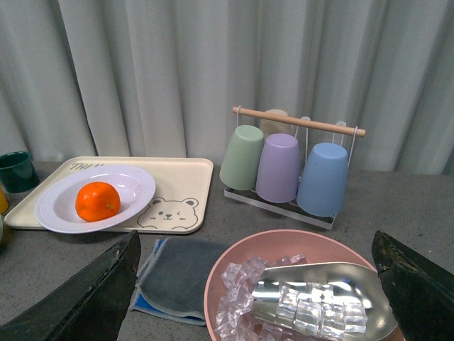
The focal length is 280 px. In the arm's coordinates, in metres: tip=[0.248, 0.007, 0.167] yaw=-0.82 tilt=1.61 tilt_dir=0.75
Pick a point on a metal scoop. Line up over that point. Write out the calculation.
Metal scoop: at (355, 282)
Going straight down, the gripper lands: below the image
Offset right in the image ≈ 0.124 m
Offset up in the image ≈ 0.136 m
Image right, in the arm's axes = (cos(yaw), sin(yaw)) = (cos(-0.82), sin(-0.82)) = (0.682, -0.731)
Image up, in the arm's axes = (-sin(yaw), cos(yaw)) = (0.731, 0.682)
Move = offset right × image right + offset up × image up = 0.124 × (0.682, -0.731) + 0.136 × (0.731, 0.682) = (0.184, 0.002) m
Target = tip + move = (0.248, 0.007) + (0.184, 0.002) = (0.432, 0.009) m
Length of the move = √(0.184² + 0.002²) = 0.184 m
Lined up already (within 0.02 m)? 0.184 ≥ 0.02, so no
